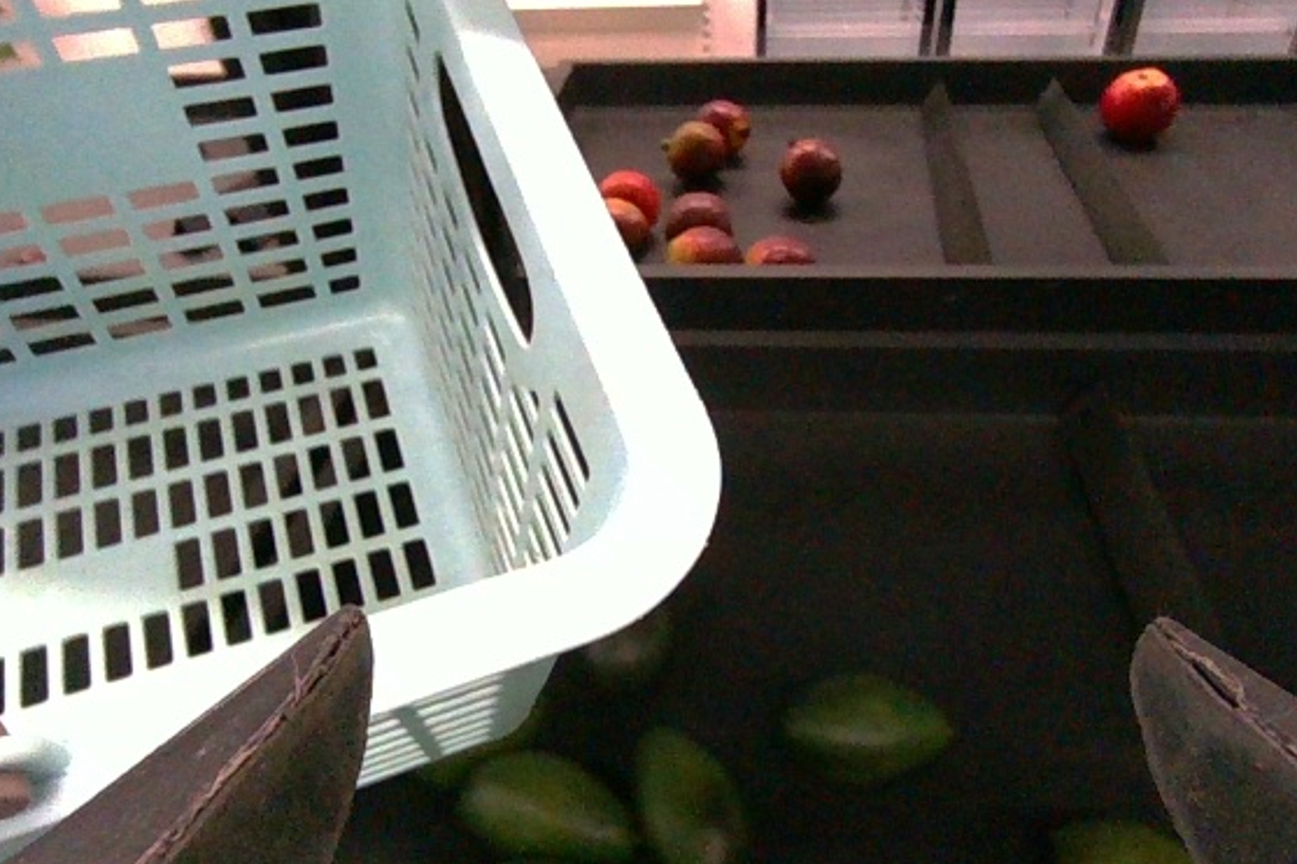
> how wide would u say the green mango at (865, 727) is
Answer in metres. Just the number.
0.063
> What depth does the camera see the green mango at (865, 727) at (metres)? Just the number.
0.494
